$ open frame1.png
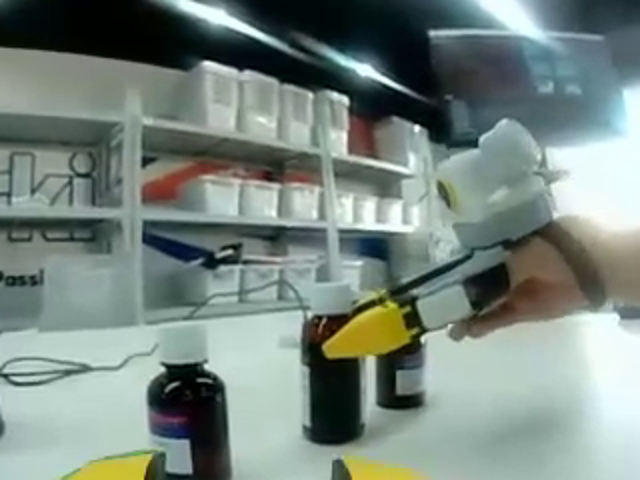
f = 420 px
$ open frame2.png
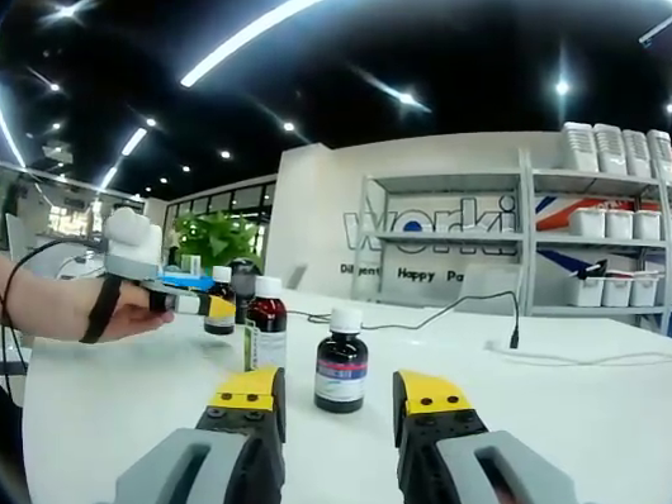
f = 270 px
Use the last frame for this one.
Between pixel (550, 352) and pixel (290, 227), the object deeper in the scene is pixel (290, 227).
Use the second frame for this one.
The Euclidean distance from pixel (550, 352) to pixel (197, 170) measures 5969 millimeters.
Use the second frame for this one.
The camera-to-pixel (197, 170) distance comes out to 4931 millimeters.
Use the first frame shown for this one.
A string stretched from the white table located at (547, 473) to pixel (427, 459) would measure 87 millimeters.
